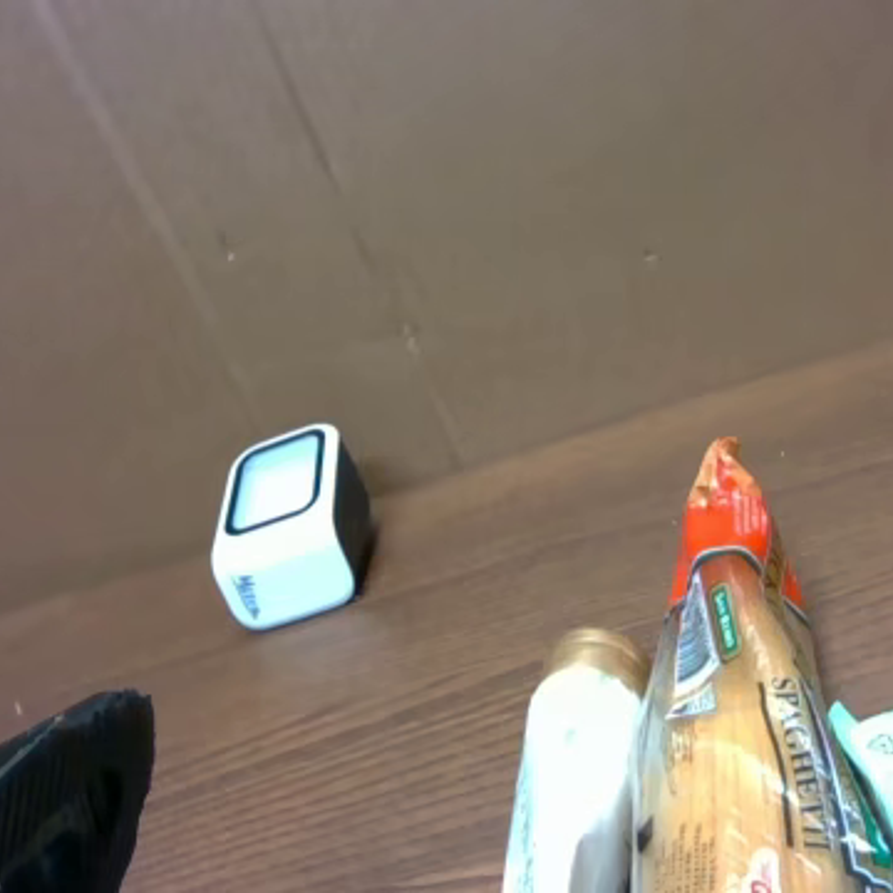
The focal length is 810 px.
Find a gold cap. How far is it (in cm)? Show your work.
Pixel: (601, 648)
Opposite edges: (555, 647), (647, 667)
Size in the image = sqrt((647 - 555)**2 + (667 - 647)**2) = 94 px
Actual size ~ 4.0 cm
Depth = focal length * actual size / size in the image = 810 * 4.0 / 94 = 34.5 cm
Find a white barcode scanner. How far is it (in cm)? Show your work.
Pixel: (291, 542)
Opposite edges: (212, 553), (368, 501)
Size in the image = sqrt((368 - 212)**2 + (553 - 501)**2) = 164 px
Actual size ~ 11.3 cm
Depth = focal length * actual size / size in the image = 810 * 11.3 / 164 = 55.8 cm
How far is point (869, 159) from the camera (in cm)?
55.2
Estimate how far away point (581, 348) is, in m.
0.63
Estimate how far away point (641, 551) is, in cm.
47.0
